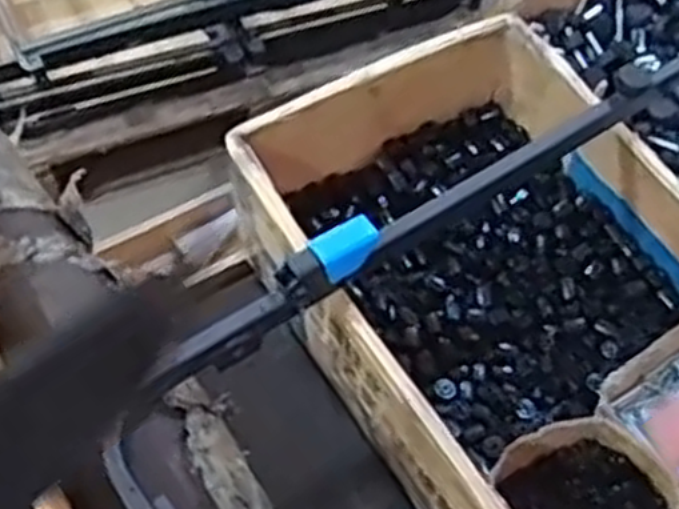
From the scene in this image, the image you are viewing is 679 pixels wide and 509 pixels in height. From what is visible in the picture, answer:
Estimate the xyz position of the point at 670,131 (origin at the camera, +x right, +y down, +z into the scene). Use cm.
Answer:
(36.4, -13.5, 110.5)

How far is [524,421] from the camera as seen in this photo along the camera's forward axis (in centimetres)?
94.9

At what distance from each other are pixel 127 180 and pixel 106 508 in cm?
131.4

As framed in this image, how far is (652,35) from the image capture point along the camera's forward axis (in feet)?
3.813

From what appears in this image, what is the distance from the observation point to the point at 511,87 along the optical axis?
1.106 m

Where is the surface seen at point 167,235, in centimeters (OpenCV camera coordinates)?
(-19.4, -2.1, 116.3)

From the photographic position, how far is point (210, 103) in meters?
1.944

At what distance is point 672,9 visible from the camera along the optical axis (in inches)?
47.02

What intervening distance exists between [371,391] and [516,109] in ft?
1.370

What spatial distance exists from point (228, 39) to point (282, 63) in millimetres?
122

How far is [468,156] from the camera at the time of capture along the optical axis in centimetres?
109.7

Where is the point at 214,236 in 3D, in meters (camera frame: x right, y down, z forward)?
(-0.137, -0.019, 1.131)

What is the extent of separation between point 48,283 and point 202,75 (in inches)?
44.40

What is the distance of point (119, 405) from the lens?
740 mm

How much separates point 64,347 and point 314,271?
0.194m

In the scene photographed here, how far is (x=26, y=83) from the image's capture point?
1822 millimetres

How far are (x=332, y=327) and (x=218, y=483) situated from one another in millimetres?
194

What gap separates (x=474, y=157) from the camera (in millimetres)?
1097
